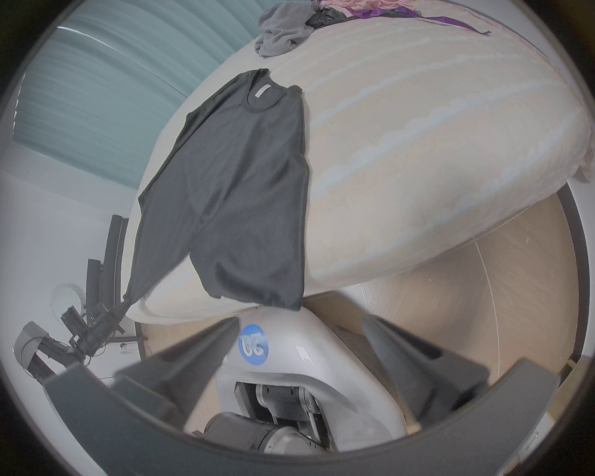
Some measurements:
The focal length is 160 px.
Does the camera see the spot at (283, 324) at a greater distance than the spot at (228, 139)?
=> yes
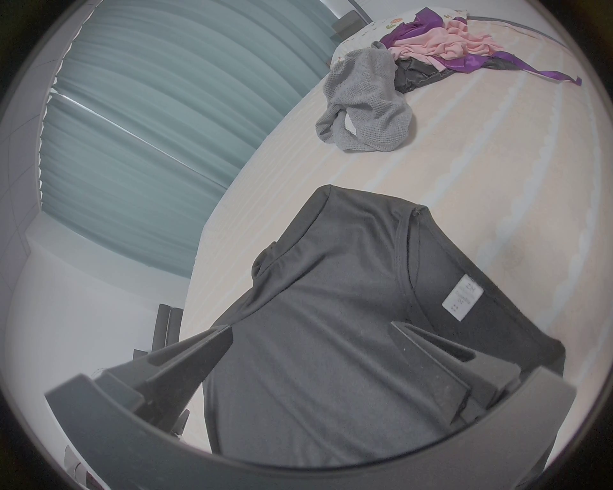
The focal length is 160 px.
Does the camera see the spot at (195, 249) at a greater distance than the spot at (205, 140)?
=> yes
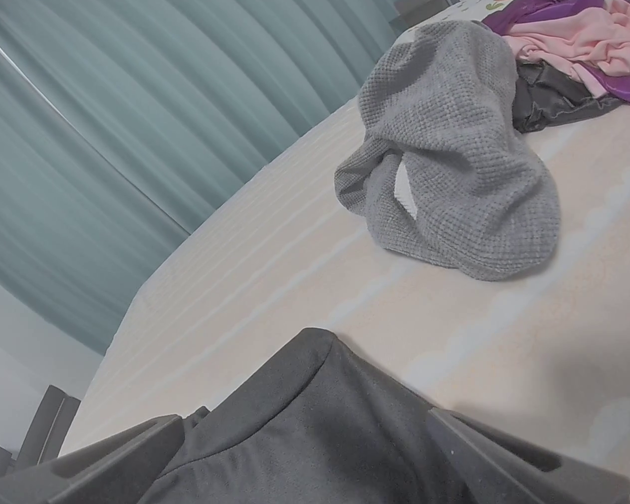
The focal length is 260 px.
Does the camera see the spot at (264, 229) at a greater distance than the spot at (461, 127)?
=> yes
